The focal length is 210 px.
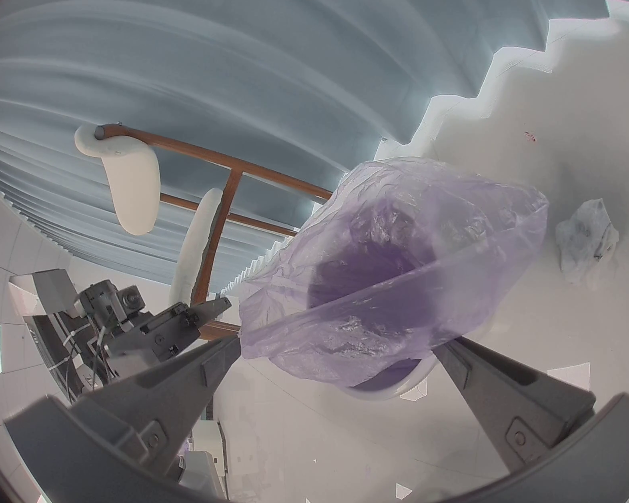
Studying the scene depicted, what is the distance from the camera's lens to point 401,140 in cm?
47.4

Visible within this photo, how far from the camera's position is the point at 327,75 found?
0.344 metres

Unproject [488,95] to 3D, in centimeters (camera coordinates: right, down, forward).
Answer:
(40.4, -36.4, 30.4)

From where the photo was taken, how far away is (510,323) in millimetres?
238

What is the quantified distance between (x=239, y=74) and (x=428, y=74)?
44.9cm

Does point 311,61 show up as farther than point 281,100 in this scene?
No

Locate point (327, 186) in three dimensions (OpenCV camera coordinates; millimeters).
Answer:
(45, -242, 748)

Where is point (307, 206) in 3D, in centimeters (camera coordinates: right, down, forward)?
(-3.3, -19.1, 87.4)

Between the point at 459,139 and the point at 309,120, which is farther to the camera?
the point at 309,120

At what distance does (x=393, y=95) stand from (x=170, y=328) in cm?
61.5

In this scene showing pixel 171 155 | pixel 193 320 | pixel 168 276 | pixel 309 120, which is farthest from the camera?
pixel 168 276

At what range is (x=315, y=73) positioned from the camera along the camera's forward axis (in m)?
0.338

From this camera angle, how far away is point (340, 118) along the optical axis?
511mm

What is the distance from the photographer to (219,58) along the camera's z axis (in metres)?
0.346

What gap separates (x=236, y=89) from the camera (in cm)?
40.0

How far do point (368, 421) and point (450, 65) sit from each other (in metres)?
0.781

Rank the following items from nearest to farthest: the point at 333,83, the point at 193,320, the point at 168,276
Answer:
the point at 193,320
the point at 333,83
the point at 168,276

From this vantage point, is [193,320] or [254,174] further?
[254,174]

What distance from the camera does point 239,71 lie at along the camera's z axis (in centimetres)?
37.7

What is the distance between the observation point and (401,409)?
1.066ft

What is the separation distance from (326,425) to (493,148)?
2.585ft

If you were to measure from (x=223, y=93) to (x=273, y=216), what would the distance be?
0.521 metres

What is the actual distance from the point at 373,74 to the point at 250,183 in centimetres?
55.4
